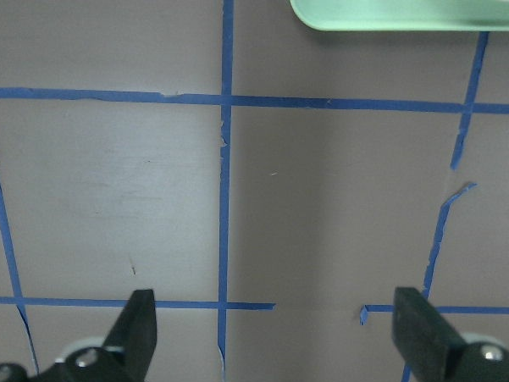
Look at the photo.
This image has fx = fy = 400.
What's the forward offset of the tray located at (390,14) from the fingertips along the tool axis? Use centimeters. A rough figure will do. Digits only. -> 25
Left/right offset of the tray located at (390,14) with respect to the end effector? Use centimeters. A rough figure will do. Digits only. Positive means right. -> +12
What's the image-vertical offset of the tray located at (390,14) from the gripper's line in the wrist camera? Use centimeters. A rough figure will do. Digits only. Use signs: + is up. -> +16
